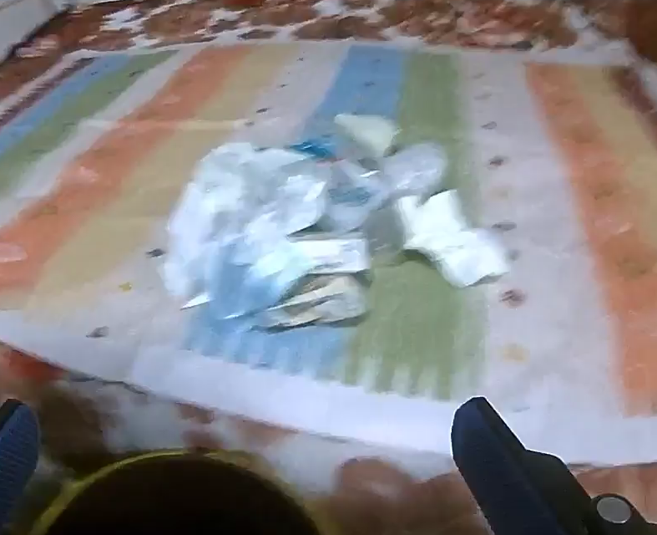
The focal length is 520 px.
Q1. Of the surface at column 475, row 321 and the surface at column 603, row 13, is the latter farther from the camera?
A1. yes

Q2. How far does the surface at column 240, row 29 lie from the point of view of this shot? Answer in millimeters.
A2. 1112

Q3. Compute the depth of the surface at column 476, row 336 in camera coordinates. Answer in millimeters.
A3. 390

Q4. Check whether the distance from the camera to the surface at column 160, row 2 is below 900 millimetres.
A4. no

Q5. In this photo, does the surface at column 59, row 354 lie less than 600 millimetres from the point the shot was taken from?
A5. yes

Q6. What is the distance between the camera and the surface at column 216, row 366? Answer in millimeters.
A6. 370

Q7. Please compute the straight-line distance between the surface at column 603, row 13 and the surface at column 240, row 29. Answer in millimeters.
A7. 889

